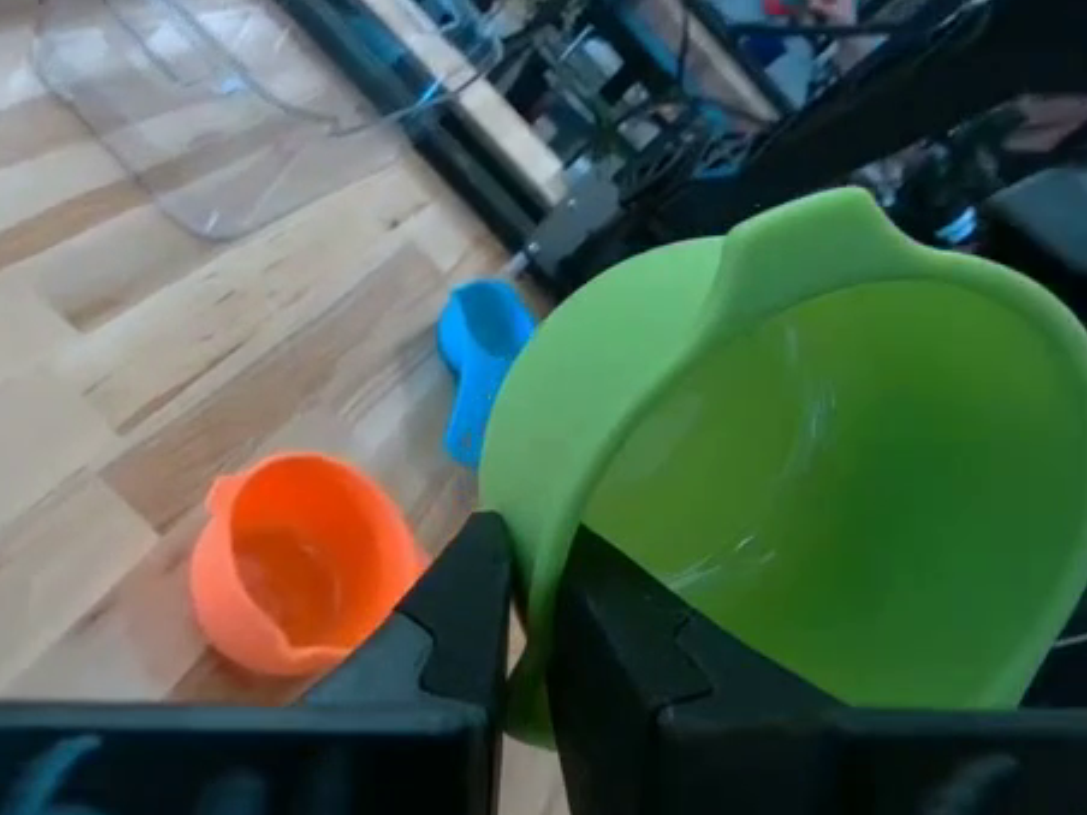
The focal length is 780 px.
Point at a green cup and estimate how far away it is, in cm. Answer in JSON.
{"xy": [806, 400], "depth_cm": 14.1}
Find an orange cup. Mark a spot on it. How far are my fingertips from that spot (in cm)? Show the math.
Where the fingertips would meet: pixel (529, 552), depth ≈ 11.0 cm
Orange cup: pixel (304, 556), depth ≈ 36.1 cm
Forward = object depth - fingertip depth = 36.1 - 11.0 = 25.1 cm
Right of the fingertips ≈ -8.1 cm
Down from the fingertips ≈ 4.6 cm
Distance = √(forward² + right² + down²) = √(25.1² + (-8.1)² + 4.6²) = 26.8 cm
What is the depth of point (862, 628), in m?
0.13
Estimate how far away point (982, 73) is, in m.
0.37
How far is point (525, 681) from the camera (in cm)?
9.2
